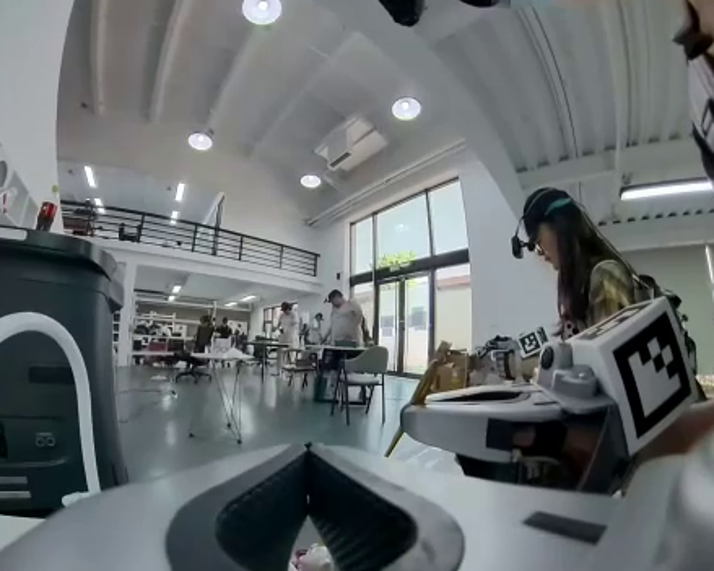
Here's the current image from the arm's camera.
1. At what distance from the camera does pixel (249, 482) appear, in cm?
5.7 cm.
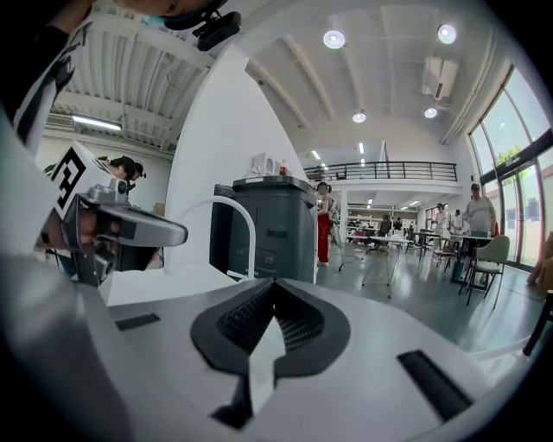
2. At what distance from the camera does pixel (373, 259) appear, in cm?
259.4 cm.
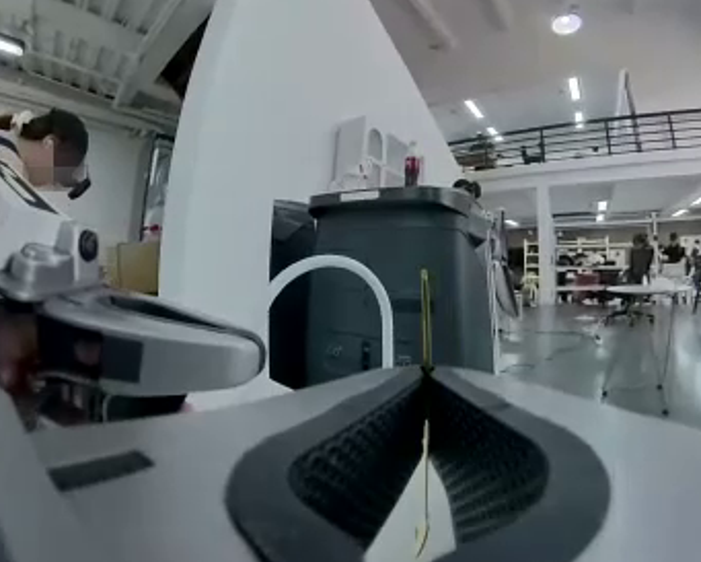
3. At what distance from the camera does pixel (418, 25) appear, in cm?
461.8 cm.
